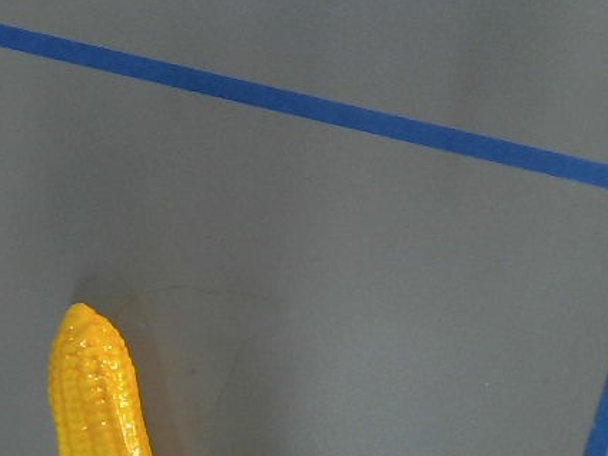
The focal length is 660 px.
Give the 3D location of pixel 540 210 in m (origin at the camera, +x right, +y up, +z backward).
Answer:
(0.104, 0.008, -0.302)

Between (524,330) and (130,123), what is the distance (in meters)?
0.202

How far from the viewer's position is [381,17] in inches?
11.56

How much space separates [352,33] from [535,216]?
0.115 m

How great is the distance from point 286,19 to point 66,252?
0.148m

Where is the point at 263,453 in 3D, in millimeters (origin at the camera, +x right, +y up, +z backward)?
(-19, -108, -313)

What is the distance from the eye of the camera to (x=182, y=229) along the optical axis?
0.303 m

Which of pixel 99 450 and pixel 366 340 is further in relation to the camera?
pixel 366 340

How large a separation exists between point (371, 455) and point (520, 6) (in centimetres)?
21.2

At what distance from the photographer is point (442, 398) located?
0.310 m

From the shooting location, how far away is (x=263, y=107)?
29.8cm

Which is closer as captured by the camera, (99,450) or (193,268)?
(99,450)

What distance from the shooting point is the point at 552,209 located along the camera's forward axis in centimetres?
30.2

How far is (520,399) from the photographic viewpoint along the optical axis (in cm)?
31.0

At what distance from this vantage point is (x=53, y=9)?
29.4 centimetres

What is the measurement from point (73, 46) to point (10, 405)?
0.175 m

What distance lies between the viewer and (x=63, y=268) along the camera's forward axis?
0.305 metres

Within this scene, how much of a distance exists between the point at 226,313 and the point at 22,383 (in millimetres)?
107

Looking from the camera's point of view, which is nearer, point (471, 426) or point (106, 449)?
point (106, 449)

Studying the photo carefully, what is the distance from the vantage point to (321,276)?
305mm

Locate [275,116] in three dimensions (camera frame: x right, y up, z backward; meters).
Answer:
(-0.013, 0.050, -0.298)
